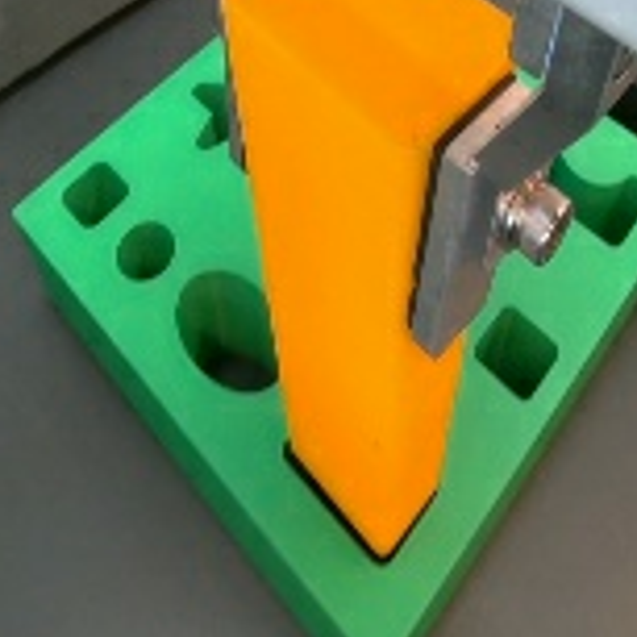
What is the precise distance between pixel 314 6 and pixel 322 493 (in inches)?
5.93

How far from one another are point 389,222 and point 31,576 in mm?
233

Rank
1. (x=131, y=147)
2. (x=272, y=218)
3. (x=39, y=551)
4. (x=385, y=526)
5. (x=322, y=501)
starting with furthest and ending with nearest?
(x=131, y=147) > (x=39, y=551) > (x=322, y=501) > (x=385, y=526) > (x=272, y=218)

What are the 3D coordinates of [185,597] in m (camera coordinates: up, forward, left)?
(-0.089, 0.274, 0.057)

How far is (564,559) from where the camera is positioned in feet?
0.91

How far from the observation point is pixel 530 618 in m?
0.27

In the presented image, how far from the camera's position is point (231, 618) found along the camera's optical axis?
0.883ft

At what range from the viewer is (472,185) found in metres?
0.10

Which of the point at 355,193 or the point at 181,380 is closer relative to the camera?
the point at 355,193

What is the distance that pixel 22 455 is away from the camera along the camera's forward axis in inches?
12.02

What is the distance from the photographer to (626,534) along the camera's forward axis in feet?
0.92

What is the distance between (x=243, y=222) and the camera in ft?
0.99

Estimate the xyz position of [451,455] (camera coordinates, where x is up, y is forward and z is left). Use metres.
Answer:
(-0.039, 0.247, -0.050)

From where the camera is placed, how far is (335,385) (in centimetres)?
17.3

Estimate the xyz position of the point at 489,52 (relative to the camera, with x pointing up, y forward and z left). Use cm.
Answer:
(3.4, 11.4, -2.9)

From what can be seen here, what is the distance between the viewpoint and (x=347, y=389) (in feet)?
0.55

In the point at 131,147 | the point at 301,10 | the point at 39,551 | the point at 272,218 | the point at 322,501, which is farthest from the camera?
the point at 131,147

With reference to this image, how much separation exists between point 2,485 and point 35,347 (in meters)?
0.06

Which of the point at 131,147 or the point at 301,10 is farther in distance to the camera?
the point at 131,147

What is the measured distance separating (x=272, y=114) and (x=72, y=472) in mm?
217

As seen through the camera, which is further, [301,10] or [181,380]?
[181,380]

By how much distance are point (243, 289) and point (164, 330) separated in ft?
0.12

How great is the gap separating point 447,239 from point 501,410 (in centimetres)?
15.5
